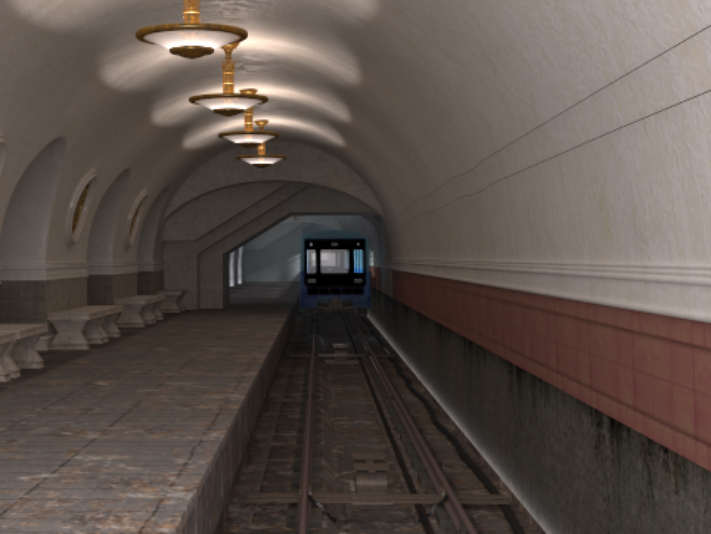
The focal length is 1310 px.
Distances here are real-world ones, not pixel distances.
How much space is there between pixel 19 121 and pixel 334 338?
2557 cm

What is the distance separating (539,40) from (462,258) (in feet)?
26.8

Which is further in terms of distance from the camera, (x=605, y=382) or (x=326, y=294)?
(x=326, y=294)

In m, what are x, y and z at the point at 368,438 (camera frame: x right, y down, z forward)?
(0.15, 2.28, 17.79)

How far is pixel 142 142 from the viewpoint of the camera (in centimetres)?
2187

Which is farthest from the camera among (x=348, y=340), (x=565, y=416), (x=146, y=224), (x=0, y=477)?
(x=348, y=340)

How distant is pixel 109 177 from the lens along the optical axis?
21426 millimetres

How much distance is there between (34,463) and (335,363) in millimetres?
21769

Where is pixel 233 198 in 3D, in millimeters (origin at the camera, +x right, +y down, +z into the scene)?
(-2946, -1658, 31586)

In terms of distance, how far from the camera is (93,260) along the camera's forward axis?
79.0 feet

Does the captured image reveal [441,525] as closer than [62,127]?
Yes

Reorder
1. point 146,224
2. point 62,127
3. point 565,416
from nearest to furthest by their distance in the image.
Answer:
1. point 565,416
2. point 62,127
3. point 146,224

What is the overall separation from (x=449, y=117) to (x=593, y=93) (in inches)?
235

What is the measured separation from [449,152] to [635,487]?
23.4ft

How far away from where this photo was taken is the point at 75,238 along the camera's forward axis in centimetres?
1991

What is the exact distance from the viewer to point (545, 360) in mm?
10545

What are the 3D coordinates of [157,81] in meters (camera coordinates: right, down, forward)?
(-2.77, -2.58, 18.03)

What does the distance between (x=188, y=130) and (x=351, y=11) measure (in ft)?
39.4

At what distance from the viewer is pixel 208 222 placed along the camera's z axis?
31563mm

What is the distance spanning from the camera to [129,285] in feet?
86.1

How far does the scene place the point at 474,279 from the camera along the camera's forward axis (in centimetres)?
1498

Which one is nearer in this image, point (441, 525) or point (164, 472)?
point (164, 472)

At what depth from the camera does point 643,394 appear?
7.41 m
